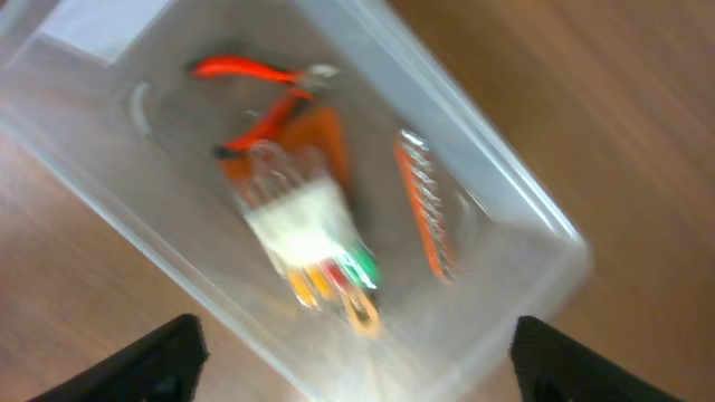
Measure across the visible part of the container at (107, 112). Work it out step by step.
Physical size: about 28.4 cm
Edge pixels: (173, 279), (401, 22)
Size in pixels = sqrt((401 - 173)^2 + (279 - 22)^2) = 344 px
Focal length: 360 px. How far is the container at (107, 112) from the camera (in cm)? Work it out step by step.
Distance from the camera = focal length * physical size / size in pixels = 360 * 28.4 / 344 = 29.7 cm
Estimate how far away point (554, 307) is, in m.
0.33
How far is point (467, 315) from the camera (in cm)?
32.6
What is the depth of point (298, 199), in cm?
24.6
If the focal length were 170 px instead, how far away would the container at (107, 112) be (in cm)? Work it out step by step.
Distance from the camera = focal length * physical size / size in pixels = 170 * 28.4 / 344 = 14.0 cm
